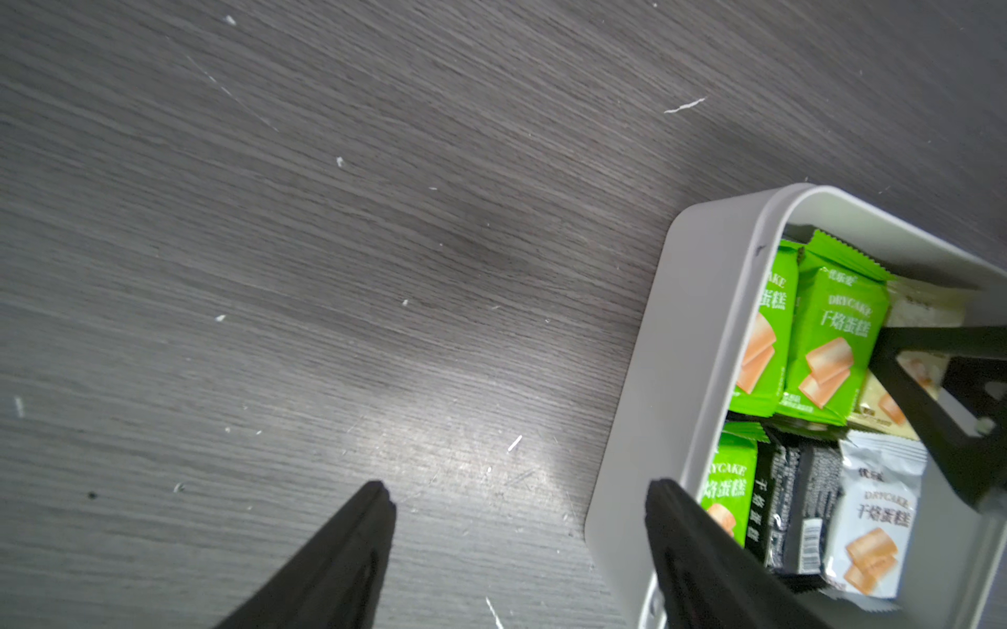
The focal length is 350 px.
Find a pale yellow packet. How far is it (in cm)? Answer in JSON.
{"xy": [924, 304], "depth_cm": 16.9}
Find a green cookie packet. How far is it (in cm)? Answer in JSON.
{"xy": [725, 501], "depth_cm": 15.5}
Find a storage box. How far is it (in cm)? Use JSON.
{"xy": [725, 234], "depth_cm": 14.0}
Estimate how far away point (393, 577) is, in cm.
16.2
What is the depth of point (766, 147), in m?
0.183
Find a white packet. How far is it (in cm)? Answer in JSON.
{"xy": [882, 459], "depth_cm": 18.2}
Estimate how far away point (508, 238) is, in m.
0.158
